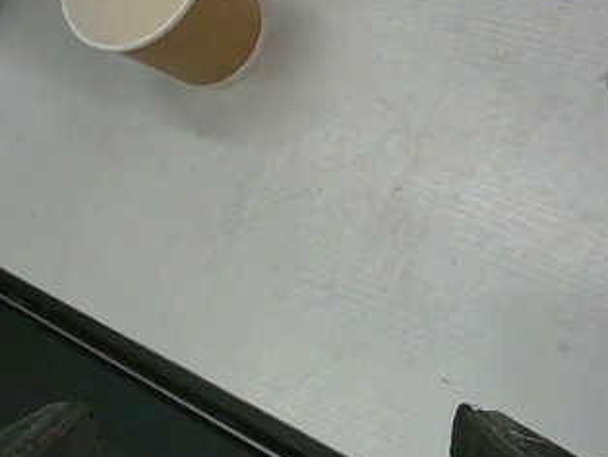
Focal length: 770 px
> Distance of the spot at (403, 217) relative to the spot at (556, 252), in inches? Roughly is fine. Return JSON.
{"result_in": 3}
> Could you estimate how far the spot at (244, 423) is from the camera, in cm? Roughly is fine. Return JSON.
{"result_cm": 41}
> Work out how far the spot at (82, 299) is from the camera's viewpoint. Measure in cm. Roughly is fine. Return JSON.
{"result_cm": 47}
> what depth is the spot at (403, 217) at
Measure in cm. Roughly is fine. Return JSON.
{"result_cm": 40}
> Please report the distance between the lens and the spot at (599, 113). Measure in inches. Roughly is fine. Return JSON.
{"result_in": 14}
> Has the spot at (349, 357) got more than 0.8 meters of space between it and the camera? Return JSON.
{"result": false}
